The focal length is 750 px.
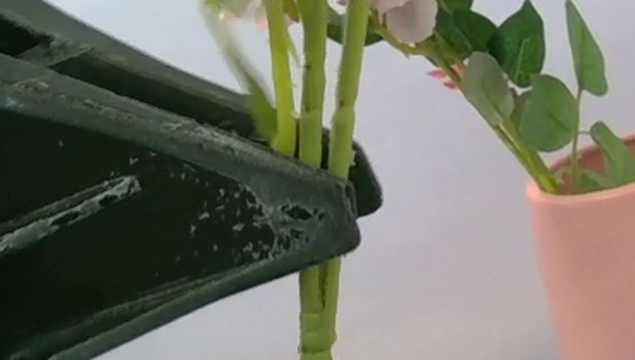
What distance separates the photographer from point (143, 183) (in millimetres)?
120

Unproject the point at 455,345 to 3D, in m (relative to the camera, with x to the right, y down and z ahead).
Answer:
(0.126, 0.152, 0.667)

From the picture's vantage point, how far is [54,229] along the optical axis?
4.91 inches

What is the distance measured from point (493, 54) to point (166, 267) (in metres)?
0.254

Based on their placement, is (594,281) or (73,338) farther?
(594,281)

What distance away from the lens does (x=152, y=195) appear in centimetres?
12.0

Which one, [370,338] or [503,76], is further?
[370,338]

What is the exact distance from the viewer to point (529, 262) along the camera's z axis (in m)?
0.654

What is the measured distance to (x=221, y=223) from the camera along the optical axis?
0.395 feet

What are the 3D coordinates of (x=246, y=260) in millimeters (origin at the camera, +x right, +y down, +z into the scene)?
(-12, 14, 123)

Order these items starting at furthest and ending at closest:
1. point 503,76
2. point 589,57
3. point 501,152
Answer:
point 501,152, point 503,76, point 589,57

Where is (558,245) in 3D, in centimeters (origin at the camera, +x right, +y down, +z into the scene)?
(11.2, 3.1, 34.3)

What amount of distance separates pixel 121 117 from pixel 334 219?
3.6cm

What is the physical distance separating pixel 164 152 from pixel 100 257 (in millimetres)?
24

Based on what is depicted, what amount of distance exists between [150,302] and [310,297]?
0.091ft

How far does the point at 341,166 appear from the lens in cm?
12.4

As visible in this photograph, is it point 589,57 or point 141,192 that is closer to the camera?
point 141,192

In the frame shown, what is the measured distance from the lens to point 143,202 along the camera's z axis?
0.397ft

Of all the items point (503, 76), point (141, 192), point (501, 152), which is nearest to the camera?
point (141, 192)

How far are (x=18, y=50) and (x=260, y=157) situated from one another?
4.8 centimetres

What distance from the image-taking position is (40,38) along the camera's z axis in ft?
0.435

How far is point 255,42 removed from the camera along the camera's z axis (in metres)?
0.590
